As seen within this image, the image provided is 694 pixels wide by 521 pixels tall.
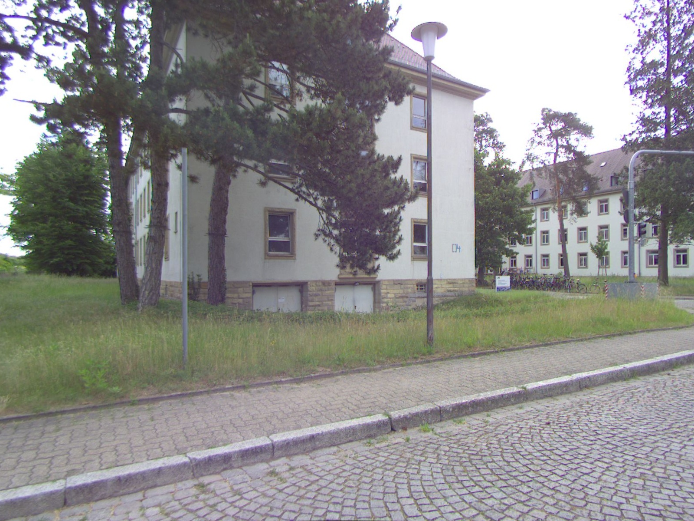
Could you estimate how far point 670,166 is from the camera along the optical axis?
27414 mm

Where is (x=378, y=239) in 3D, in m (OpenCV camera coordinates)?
(0.98, -0.62, 13.30)

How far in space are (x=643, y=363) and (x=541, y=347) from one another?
1.54 metres

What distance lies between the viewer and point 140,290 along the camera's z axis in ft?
40.0

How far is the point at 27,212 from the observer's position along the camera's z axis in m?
44.9

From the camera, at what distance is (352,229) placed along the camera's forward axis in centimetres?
1340

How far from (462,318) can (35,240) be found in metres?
48.4

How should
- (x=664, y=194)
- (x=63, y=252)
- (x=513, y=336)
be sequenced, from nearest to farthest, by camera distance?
(x=513, y=336) → (x=664, y=194) → (x=63, y=252)

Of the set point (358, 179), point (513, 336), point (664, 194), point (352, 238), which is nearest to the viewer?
point (513, 336)

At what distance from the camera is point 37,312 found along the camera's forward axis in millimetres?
12072

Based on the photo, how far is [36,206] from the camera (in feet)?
140

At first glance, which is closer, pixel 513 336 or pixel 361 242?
pixel 513 336

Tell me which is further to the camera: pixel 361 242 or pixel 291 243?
pixel 291 243

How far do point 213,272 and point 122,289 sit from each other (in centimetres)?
287

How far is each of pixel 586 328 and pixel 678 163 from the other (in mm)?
25037

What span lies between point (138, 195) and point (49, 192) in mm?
13118

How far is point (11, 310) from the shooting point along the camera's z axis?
12.9 metres

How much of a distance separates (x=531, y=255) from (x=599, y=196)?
508 inches

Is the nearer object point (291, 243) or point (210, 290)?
point (210, 290)

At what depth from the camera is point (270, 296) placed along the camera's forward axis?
1983 cm

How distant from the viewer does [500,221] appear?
3705 cm

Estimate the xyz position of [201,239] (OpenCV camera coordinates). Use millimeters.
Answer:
(-6091, -845, 17925)

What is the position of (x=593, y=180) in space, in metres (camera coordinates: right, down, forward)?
(28.53, -8.82, 49.48)
